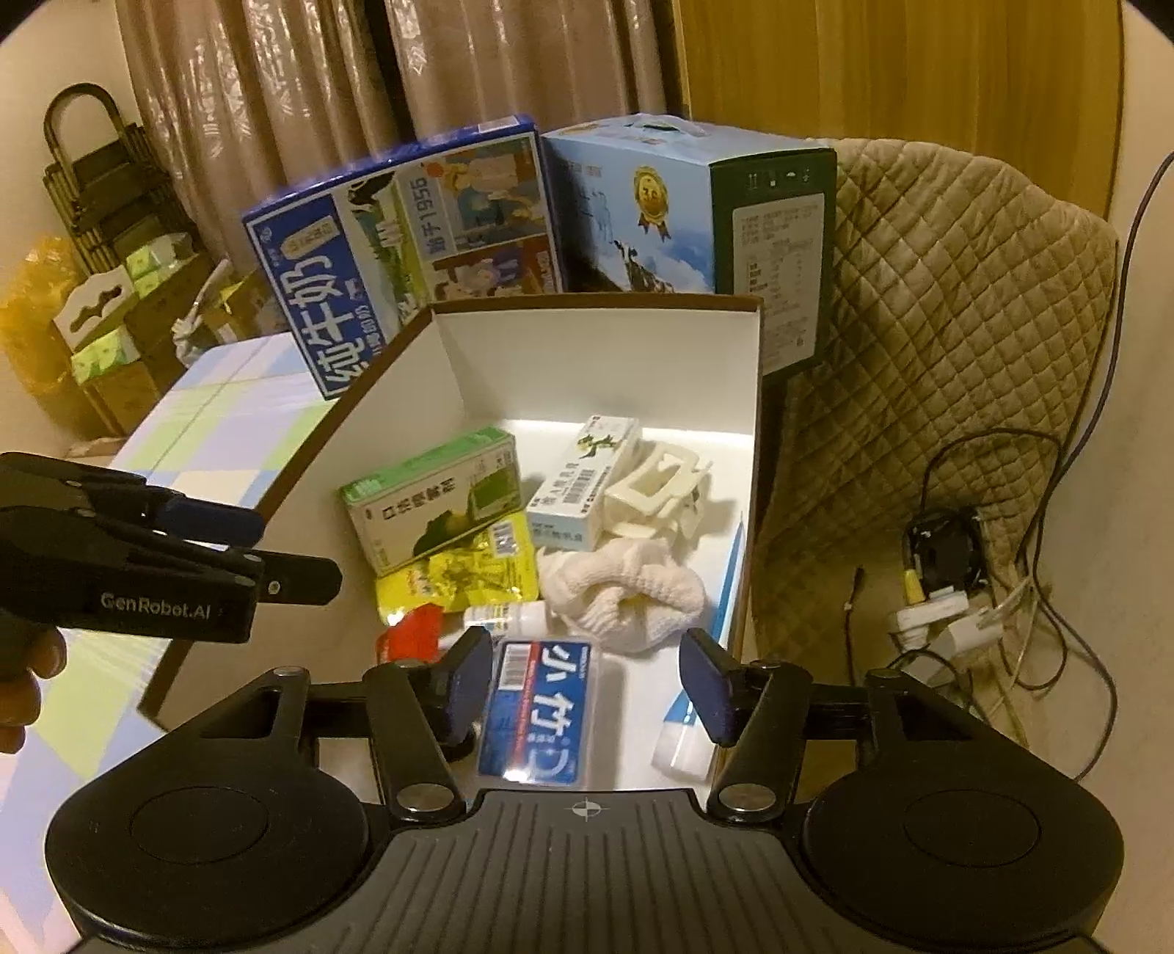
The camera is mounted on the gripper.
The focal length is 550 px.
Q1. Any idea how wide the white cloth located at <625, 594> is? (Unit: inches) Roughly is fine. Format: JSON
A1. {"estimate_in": 3}

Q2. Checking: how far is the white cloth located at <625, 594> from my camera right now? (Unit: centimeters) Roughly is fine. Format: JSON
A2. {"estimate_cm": 28}

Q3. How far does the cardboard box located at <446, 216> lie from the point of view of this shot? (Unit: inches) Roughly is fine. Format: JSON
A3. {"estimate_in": 17}

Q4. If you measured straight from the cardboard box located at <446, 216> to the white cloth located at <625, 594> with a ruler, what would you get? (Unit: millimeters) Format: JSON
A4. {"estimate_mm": 369}

